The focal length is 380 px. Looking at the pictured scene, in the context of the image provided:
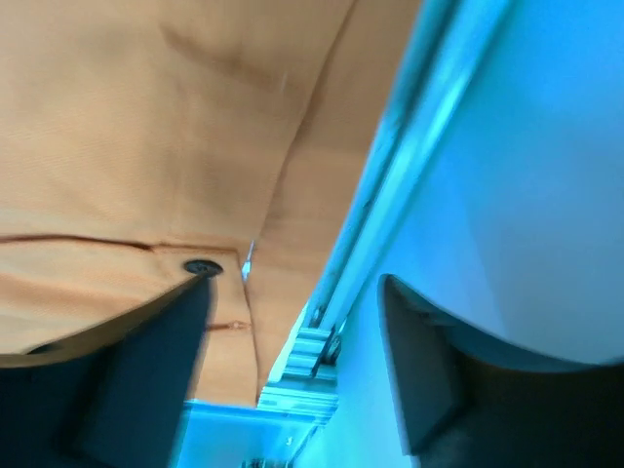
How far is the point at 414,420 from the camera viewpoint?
10.9 cm

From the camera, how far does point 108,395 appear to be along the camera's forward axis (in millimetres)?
76

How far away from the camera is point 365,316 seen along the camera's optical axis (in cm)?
28.4

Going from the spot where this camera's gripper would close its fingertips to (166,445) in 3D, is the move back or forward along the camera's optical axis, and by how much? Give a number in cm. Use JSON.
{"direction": "back", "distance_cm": 4.3}

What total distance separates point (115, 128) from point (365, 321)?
0.206 m

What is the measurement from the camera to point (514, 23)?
13.8 cm

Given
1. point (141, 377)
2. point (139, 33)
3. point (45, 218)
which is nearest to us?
point (141, 377)

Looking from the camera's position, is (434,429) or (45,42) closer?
(434,429)

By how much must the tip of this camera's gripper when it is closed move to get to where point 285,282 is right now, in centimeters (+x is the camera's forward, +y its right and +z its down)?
(8.0, -1.0, 0.9)

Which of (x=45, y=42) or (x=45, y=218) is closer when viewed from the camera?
(x=45, y=42)

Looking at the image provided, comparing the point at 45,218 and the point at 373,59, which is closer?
the point at 373,59

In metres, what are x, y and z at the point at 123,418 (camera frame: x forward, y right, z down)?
(0.082, -0.041, 0.039)

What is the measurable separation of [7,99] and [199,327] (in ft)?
0.382

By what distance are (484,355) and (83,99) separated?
0.162 metres

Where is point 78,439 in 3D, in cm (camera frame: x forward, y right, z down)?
(6.7, -4.2, 3.5)

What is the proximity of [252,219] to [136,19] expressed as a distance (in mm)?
97

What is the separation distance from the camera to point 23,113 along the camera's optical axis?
0.151 m

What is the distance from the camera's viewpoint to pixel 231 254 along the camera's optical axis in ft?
0.688

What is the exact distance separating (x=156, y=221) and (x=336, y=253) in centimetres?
10.8

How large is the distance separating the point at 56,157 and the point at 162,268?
0.079 metres

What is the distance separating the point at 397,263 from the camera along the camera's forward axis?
23.2 cm

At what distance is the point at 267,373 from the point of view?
1.039 feet

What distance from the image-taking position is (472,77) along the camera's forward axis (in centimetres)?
16.1

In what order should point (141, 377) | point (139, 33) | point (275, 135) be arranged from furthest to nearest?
point (275, 135), point (139, 33), point (141, 377)

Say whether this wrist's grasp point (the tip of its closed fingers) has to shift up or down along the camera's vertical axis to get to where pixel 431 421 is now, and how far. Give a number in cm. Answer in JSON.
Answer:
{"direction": "down", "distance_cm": 2.9}

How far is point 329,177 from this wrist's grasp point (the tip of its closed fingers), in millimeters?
52

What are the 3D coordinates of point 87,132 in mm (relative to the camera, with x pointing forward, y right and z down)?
(157, -93, -45)
